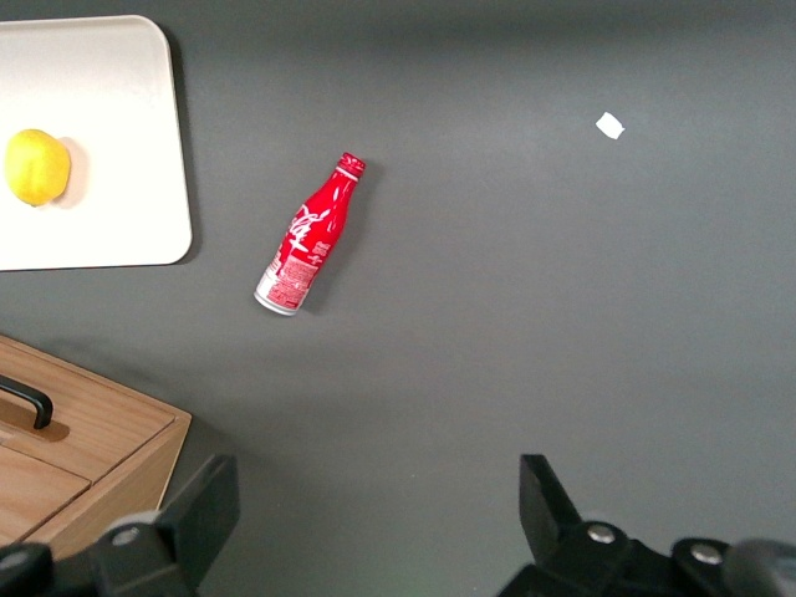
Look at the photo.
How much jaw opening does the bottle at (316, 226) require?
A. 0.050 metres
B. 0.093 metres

A

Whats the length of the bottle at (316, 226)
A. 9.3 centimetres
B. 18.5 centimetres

B

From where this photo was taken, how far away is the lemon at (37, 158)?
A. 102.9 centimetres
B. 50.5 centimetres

B

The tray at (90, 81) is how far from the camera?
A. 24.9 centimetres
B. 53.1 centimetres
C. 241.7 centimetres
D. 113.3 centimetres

B

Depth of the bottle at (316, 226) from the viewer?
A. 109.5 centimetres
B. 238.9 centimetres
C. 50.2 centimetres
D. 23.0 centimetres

C

